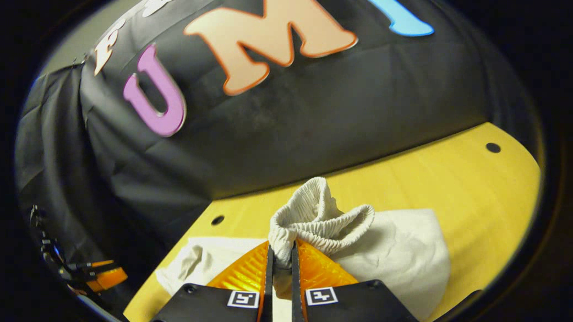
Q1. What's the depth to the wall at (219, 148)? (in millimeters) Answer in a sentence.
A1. The wall at (219, 148) lies at roughly 482 mm from the camera.

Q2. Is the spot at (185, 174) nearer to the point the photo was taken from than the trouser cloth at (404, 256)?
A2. No.

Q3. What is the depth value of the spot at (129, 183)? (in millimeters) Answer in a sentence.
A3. Looking through the camera, the spot at (129, 183) is about 568 mm away.

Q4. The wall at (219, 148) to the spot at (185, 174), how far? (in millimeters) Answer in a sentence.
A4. The vector from the wall at (219, 148) to the spot at (185, 174) has a length of 196 mm.

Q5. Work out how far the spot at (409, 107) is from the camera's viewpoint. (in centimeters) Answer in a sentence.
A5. In camera coordinates, the spot at (409, 107) has a depth of 37 cm.

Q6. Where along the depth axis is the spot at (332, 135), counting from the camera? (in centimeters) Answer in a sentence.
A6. The range from the camera to the spot at (332, 135) is 45 cm.

